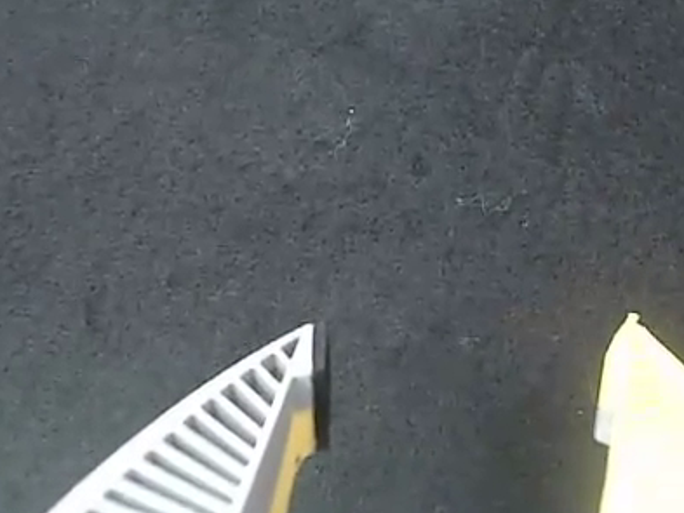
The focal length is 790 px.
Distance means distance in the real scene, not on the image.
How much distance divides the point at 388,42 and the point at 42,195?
102 millimetres

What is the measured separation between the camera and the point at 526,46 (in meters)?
0.218

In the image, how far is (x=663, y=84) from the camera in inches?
8.34

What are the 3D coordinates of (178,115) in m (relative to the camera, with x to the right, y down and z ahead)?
(-0.044, -0.038, 0.215)

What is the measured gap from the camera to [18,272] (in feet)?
0.659

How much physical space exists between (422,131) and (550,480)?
9.3cm

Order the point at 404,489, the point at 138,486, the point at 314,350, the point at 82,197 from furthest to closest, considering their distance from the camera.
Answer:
1. the point at 82,197
2. the point at 404,489
3. the point at 314,350
4. the point at 138,486

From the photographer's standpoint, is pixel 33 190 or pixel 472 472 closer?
pixel 472 472

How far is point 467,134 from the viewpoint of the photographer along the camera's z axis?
209mm

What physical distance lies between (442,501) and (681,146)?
110mm

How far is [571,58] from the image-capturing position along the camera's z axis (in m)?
0.216

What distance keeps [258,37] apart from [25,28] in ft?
0.221

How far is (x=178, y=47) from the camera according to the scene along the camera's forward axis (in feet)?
0.732

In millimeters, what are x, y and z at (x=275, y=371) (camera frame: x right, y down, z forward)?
(-10, 17, 120)

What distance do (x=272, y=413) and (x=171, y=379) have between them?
0.088m

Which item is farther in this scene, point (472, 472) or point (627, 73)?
point (627, 73)

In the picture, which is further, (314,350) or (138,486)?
(314,350)

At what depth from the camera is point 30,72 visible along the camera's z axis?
0.222 metres

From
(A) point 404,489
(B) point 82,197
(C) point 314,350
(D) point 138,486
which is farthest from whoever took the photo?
(B) point 82,197

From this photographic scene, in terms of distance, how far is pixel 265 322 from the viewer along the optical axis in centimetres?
19.3

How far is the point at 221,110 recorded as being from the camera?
215 millimetres

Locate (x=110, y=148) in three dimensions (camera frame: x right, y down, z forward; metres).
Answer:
(-0.062, -0.029, 0.212)

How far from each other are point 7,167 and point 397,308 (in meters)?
0.110
